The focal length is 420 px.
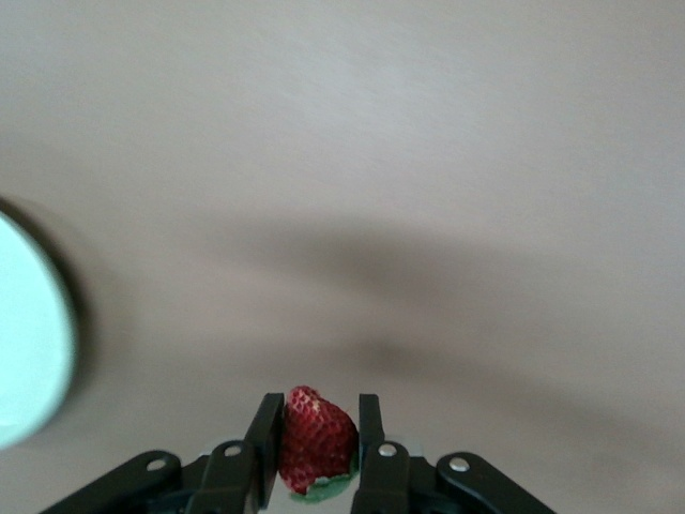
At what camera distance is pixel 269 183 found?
268mm

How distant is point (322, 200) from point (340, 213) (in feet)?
0.047

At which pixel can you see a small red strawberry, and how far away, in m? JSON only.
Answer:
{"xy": [314, 442], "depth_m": 0.145}

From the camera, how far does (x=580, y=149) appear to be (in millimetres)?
250

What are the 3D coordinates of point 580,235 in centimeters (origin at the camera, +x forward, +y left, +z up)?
(26.1, -14.9, 1.7)

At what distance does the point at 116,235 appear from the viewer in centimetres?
28.3

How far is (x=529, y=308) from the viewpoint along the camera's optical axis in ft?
0.898

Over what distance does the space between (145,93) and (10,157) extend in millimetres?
106

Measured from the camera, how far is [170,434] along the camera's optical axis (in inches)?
12.39

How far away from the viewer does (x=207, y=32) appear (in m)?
0.250

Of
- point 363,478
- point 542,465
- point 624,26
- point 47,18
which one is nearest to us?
point 363,478

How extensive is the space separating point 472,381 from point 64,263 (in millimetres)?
298

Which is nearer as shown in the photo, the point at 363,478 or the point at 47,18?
the point at 363,478

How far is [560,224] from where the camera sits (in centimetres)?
26.0

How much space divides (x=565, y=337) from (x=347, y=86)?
0.217m

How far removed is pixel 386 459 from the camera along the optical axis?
0.370ft

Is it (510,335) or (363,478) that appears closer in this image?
(363,478)

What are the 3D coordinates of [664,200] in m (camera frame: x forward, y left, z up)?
(0.253, -0.196, 0.037)
